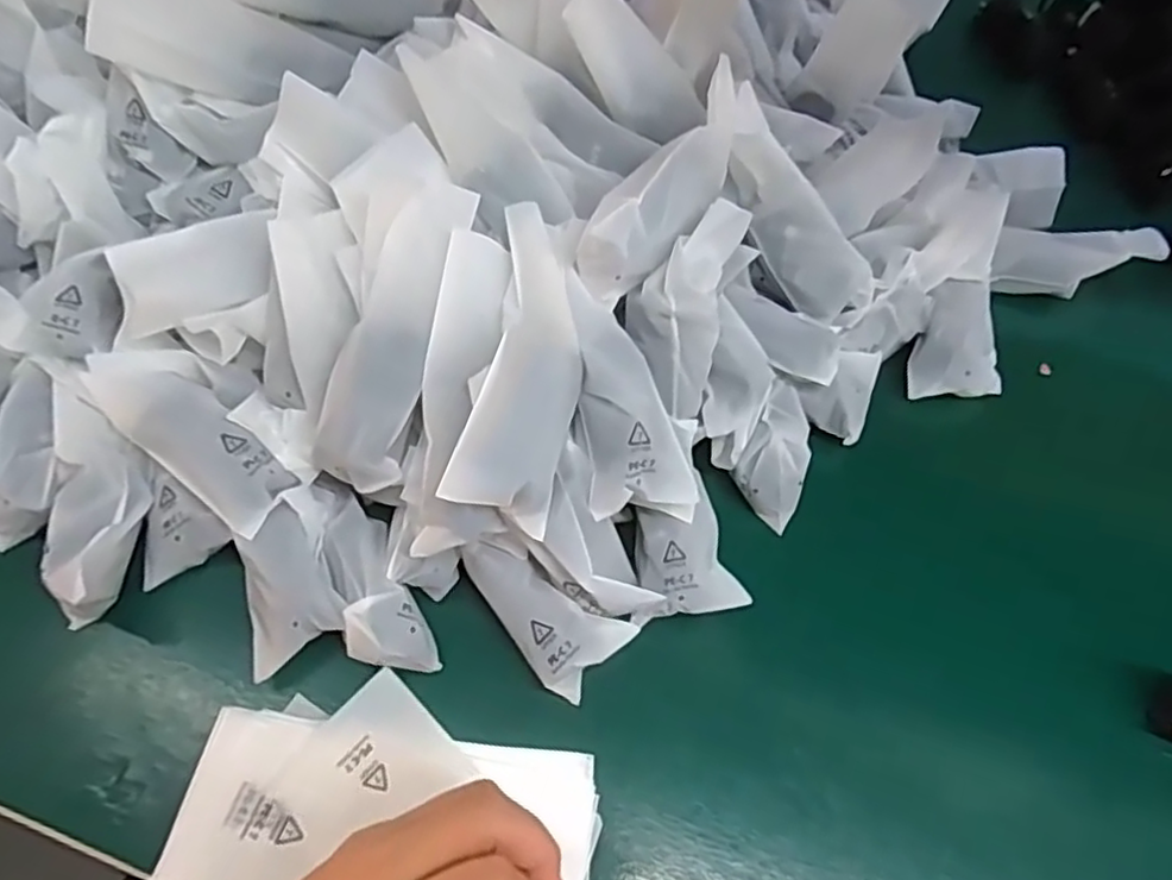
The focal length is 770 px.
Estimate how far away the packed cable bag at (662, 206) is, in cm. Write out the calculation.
Endpoints: (729, 132), (581, 280)
Real size ≈ 10.4 cm
Size in pixels = sqrt((729 - 581)^2 + (280 - 132)^2) = 209 px
Distance from the camera = focal length * real size / size in pixels = 770 * 10.4 / 209 = 38.3 cm
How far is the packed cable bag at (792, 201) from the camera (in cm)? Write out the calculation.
Endpoints: (735, 97), (869, 300)
Real size ≈ 13.5 cm
Size in pixels = sqrt((869 - 735)^2 + (300 - 97)^2) = 243 px
Distance from the camera = focal length * real size / size in pixels = 770 * 13.5 / 243 = 42.8 cm
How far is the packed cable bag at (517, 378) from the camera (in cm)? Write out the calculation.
Endpoints: (532, 203), (460, 503)
Real size ≈ 14.3 cm
Size in pixels = sqrt((532 - 460)^2 + (503 - 203)^2) = 309 px
Distance from the camera = focal length * real size / size in pixels = 770 * 14.3 / 309 = 35.6 cm
